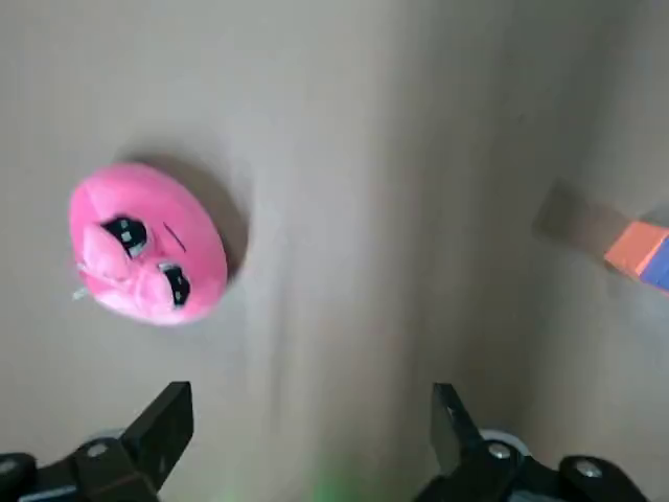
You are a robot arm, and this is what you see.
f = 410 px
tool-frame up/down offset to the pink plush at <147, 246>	up by 3.2 cm
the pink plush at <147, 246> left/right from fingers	left by 17.3 cm
